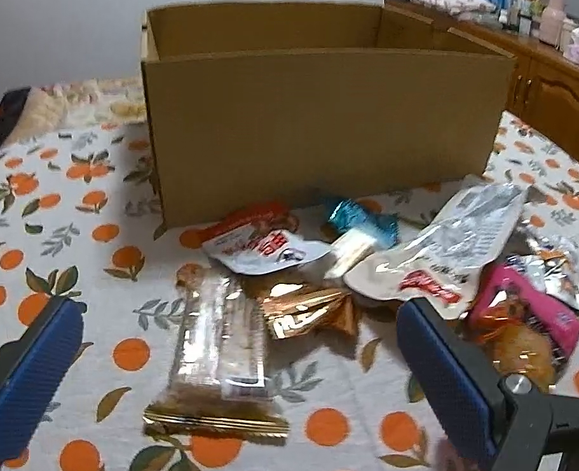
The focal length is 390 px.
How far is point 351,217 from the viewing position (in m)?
0.271

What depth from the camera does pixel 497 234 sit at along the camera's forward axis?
8.94 inches

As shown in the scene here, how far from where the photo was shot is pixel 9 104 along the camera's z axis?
2.984 feet

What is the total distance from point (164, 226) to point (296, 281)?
0.368 feet

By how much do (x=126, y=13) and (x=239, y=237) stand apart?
6.435ft

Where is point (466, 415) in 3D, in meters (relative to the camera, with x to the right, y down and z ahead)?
(0.040, 0.040, 0.074)

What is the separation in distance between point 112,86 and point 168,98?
1.207 m

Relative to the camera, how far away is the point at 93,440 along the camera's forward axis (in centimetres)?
15.0

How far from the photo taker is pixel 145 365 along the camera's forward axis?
18.7 cm

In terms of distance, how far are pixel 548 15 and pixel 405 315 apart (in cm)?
189.8

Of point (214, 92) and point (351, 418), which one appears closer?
point (351, 418)

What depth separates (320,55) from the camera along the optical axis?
0.217m

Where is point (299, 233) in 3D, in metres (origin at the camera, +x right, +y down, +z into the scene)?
(0.007, -0.001, 0.279)

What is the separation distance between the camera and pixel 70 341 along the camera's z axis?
3.87 inches

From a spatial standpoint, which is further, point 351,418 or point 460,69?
point 460,69

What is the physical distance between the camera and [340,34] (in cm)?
44.4

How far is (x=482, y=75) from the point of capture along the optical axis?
0.271 m

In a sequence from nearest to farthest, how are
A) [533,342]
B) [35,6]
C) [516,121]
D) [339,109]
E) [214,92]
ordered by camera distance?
[533,342] → [214,92] → [339,109] → [516,121] → [35,6]

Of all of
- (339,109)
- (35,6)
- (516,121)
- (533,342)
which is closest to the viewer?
(533,342)

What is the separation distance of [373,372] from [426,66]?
7.99 inches

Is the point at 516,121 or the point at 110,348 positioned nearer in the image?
the point at 110,348

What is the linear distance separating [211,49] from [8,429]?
0.430m

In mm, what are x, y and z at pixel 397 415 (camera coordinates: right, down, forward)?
(56, 91, 177)
